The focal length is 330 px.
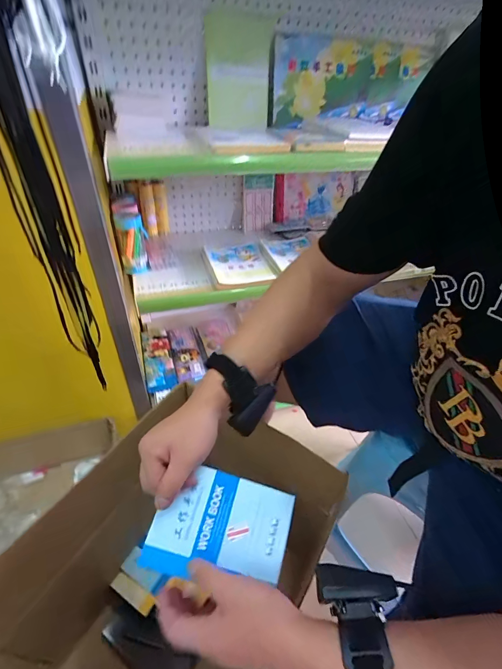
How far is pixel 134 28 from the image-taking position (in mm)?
653

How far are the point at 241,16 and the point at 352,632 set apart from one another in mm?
1000

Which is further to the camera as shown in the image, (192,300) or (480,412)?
(192,300)

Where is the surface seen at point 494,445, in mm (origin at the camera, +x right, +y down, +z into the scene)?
(222, 102, 299)

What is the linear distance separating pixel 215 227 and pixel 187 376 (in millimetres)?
452

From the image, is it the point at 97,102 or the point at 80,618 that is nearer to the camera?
the point at 80,618

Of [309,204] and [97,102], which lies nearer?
[97,102]

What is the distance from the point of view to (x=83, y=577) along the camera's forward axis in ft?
2.106

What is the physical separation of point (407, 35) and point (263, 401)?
0.969 metres

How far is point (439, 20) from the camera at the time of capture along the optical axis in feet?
2.611

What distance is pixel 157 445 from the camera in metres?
0.337

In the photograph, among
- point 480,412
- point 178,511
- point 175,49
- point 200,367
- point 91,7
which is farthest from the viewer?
point 200,367

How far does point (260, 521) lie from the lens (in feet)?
1.163

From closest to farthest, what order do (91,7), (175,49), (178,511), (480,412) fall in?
(480,412), (178,511), (91,7), (175,49)

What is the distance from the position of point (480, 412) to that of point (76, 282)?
515 millimetres

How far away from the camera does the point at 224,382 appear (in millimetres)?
373

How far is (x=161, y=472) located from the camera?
0.337 m

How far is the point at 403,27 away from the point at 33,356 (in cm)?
112.3

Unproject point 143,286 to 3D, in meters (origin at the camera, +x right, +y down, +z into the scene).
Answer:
(-0.241, -0.107, 0.734)

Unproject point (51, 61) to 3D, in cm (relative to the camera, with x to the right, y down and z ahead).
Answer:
(-21.7, -29.8, 35.7)

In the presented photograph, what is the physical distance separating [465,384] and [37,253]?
49.7 centimetres

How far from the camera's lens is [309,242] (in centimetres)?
90.9

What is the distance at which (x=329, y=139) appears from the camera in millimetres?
609
